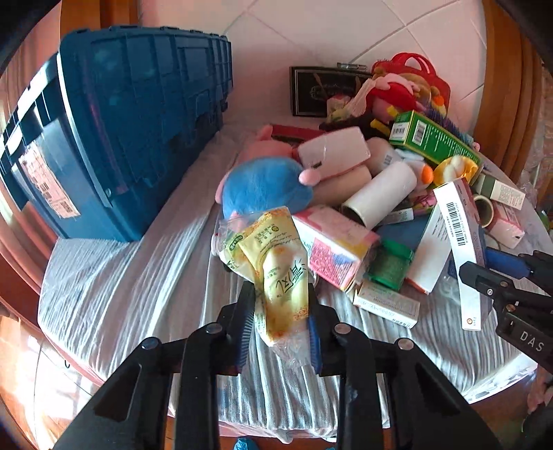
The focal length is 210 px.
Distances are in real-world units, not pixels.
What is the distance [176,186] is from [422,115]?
1.450 feet

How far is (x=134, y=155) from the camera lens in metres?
0.228

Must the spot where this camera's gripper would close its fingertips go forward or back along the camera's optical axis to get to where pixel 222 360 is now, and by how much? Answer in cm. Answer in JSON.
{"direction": "back", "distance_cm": 6.2}

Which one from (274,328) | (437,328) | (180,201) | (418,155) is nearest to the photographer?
(274,328)

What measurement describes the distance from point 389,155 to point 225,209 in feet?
0.800

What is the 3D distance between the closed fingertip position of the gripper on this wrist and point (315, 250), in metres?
0.090

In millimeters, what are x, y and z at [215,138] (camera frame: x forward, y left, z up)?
(543, 171, 267)

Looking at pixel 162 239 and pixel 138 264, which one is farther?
pixel 162 239

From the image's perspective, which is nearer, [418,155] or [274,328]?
[274,328]

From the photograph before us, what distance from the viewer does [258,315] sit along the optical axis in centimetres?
11.7

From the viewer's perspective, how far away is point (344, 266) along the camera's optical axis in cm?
19.6

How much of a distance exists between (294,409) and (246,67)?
949mm

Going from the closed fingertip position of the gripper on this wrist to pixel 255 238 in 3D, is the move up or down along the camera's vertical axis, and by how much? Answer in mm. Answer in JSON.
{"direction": "up", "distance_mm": 32}

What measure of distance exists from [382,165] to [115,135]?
36.3 centimetres

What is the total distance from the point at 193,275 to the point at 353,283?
18.1 centimetres

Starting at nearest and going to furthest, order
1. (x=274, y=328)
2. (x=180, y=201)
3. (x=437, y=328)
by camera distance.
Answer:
(x=274, y=328) → (x=437, y=328) → (x=180, y=201)

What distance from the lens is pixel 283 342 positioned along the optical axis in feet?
0.349

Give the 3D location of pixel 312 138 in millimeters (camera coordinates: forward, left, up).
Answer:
(420, -78, 204)

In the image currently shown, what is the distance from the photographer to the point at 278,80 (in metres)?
0.671

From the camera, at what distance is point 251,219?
130 mm

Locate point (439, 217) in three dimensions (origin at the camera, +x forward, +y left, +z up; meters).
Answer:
(0.202, -0.198, 0.020)

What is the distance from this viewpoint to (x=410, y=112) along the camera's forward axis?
8.70 inches

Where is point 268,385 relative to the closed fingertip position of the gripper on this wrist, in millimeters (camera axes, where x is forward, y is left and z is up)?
(24, 7, -100)

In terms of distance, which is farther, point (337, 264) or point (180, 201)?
point (180, 201)

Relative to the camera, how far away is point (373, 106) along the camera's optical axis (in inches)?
12.25

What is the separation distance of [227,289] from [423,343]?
224mm

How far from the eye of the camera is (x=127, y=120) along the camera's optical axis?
0.191 metres
